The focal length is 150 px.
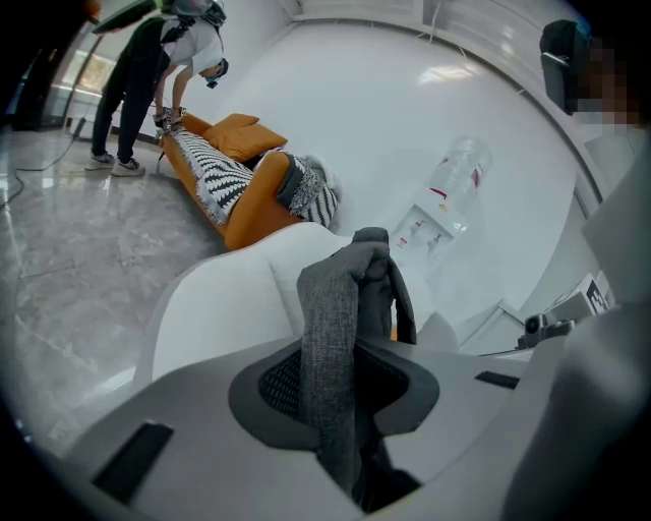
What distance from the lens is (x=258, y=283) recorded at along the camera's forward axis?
0.204 metres

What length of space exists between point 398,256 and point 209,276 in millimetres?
699

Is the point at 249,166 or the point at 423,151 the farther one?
the point at 249,166

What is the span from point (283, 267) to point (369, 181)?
939 mm

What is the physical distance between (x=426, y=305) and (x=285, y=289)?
536 mm

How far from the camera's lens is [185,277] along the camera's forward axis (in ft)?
0.460

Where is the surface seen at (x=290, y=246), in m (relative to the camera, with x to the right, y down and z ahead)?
(-0.066, -0.022, 0.277)

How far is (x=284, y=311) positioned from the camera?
0.222 m

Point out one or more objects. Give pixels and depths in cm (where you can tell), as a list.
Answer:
- water dispenser (436, 205)
- grey backpack strap (331, 346): 7.3 cm
- orange sofa (260, 199): 44.6 cm
- bending person (153, 70)

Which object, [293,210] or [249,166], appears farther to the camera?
[249,166]

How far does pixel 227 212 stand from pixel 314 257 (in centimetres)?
38.6

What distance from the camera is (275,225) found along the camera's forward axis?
1.803ft

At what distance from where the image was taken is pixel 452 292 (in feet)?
2.785

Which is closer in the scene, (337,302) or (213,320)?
(337,302)

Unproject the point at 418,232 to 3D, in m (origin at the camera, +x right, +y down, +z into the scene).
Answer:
(0.414, -0.118, 0.625)

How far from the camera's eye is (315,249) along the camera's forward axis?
0.317 m

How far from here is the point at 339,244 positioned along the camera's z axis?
15.86 inches

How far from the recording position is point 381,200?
930mm
